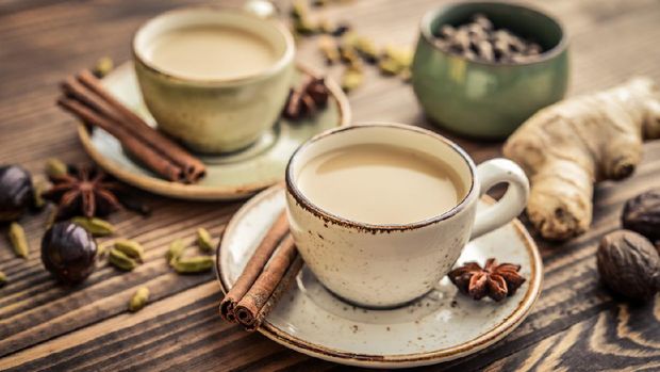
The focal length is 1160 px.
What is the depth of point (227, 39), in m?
0.66
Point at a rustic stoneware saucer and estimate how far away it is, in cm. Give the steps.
Position in the image: (223, 166)
Endpoints: (86, 149), (348, 122)
Size in the image = √((348 - 86)² + (149 - 122)²) = 263 px
Real size ≈ 14.1 cm
Distance from the camera = focal length × real size / size in the image = 1160 × 14.1 / 263 = 62.2 cm
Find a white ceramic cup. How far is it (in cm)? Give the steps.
Position in the image: (395, 245)
Endpoints: (297, 245), (527, 186)
Size in the image = √((527 - 297)² + (245 - 186)²) = 237 px
Real size ≈ 10.2 cm
Distance from the camera = focal length × real size / size in the image = 1160 × 10.2 / 237 = 49.9 cm
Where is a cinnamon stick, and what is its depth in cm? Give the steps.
Position in the image: (146, 130)
Endpoints: (78, 74), (202, 176)
Size in the image = √((202 - 78)² + (176 - 74)²) = 161 px
Real size ≈ 8.6 cm
Distance from the camera = focal length × real size / size in the image = 1160 × 8.6 / 161 = 62.0 cm
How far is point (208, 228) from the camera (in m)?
0.59
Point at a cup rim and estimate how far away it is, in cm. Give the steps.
Position in the image: (380, 226)
Endpoints: (284, 181), (474, 183)
Size in the image = √((474 - 284)² + (183 - 181)²) = 190 px
Real size ≈ 8.0 cm
Distance from the camera = focal length × real size / size in the image = 1160 × 8.0 / 190 = 48.8 cm
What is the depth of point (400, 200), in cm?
51.8
